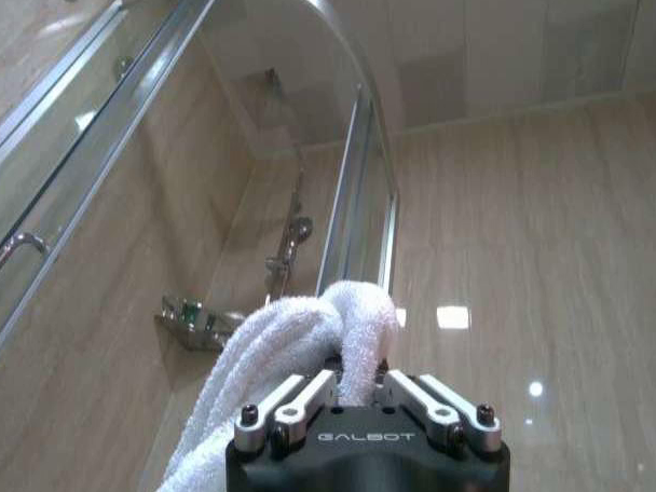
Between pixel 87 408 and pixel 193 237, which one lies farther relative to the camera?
pixel 193 237

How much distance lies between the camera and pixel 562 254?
3.887 feet

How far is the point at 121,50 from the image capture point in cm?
126.5

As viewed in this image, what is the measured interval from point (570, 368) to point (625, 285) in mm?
290

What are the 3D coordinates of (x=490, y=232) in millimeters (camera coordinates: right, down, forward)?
(616, -39, 1315)

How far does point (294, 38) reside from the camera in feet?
5.130

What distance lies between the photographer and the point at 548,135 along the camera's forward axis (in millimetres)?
1457

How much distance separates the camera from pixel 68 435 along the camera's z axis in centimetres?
104.4

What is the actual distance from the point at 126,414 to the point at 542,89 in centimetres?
189.7

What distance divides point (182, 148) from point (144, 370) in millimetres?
701

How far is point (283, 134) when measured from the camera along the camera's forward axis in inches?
73.69

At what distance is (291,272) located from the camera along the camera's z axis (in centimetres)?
152.1

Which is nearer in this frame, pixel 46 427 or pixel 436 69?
pixel 46 427

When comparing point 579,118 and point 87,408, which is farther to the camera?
point 579,118

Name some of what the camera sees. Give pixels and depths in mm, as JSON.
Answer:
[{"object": "towel", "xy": [301, 354], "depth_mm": 214}]

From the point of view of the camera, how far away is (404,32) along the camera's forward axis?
1.468 meters

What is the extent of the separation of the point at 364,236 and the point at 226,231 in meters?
0.883

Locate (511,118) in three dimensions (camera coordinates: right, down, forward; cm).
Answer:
(83.7, -43.7, 157.4)
